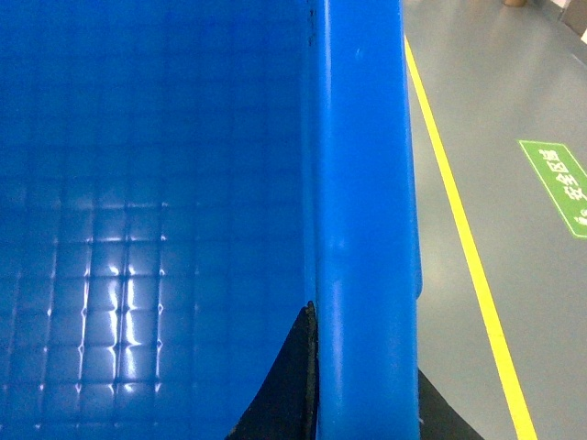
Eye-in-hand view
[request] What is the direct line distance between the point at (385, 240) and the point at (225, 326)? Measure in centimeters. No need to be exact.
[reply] approx. 17 cm
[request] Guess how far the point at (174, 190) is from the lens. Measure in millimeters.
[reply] approx. 232 mm
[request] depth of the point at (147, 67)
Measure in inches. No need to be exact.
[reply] approx. 9 in
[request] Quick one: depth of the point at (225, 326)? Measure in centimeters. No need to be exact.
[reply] approx. 21 cm
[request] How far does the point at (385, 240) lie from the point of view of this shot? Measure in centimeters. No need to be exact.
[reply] approx. 7 cm
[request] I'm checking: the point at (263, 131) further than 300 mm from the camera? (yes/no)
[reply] no
